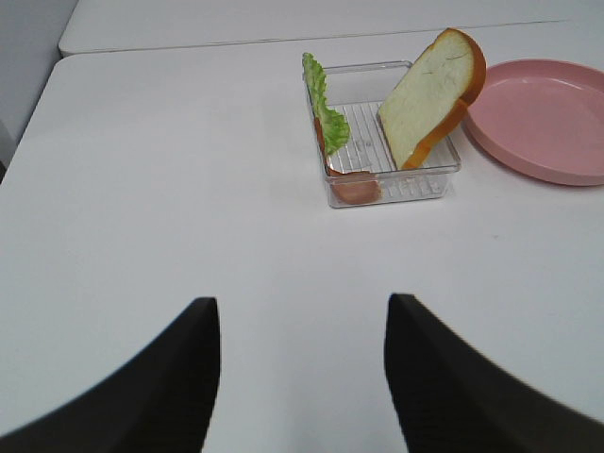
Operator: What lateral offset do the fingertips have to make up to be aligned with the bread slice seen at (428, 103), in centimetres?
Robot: It's 13.8 cm right.
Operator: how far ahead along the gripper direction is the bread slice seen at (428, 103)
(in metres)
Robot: Roughly 0.383 m ahead of the tips.
